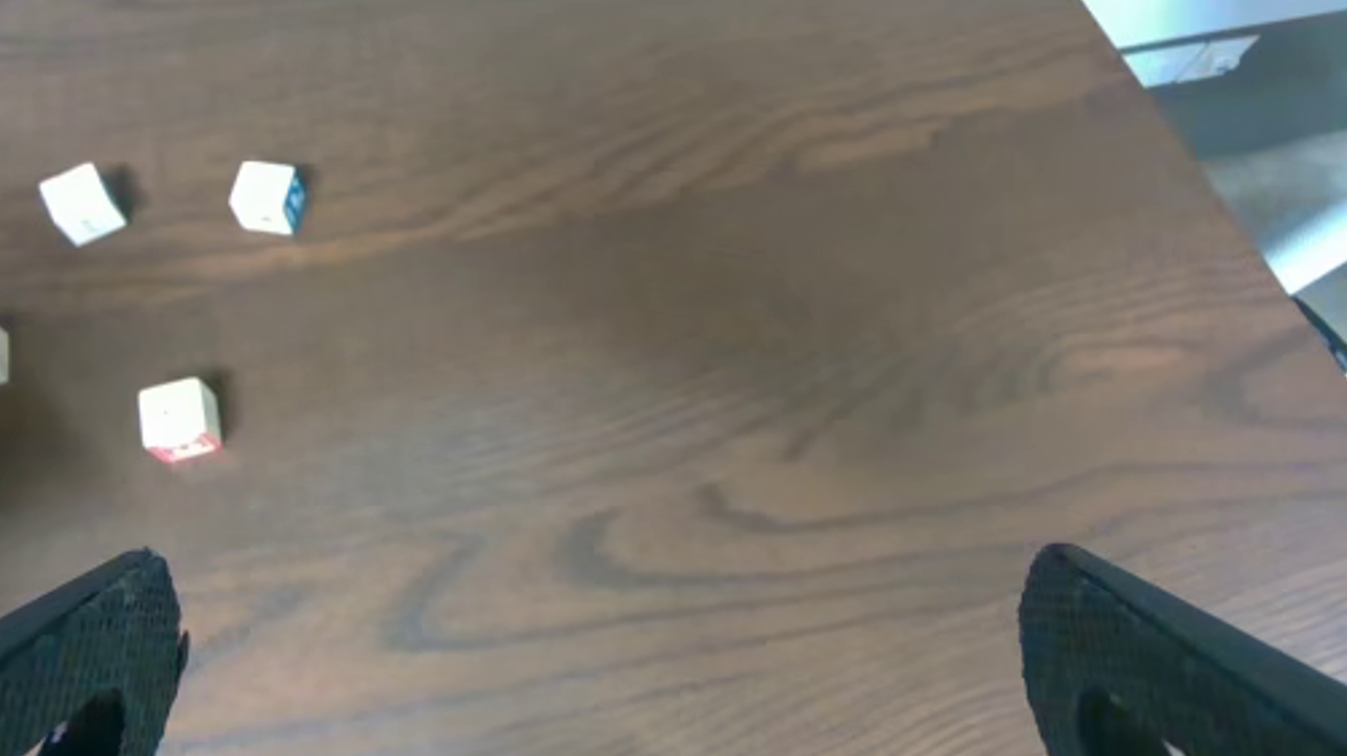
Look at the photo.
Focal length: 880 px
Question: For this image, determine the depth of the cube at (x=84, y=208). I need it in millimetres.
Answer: 493 millimetres

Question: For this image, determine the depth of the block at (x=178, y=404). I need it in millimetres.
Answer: 442 millimetres

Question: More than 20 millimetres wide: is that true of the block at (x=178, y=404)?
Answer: yes

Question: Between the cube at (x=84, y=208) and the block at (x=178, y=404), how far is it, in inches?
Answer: 5.5 inches

